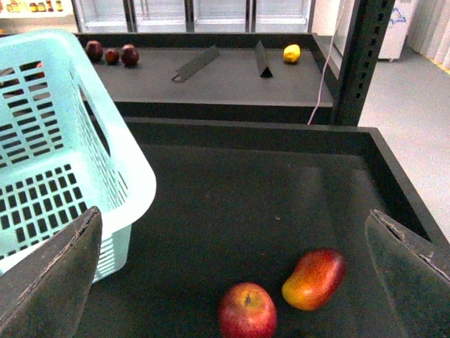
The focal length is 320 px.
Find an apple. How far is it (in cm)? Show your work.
Pixel: (247, 314)
Edge pixels: (218, 310), (275, 310)
Apparent span = 275 − 218 = 57 px
Actual span ≈ 7.4 cm
Distance from the camera = focal length × actual span / apparent span = 320 × 7.4 / 57 = 41.5 cm
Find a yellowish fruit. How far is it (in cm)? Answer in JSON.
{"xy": [292, 52], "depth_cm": 127.7}
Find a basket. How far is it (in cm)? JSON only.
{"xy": [32, 162], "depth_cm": 47.9}
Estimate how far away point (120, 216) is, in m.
0.221
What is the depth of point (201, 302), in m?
0.484
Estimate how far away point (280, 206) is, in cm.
65.5
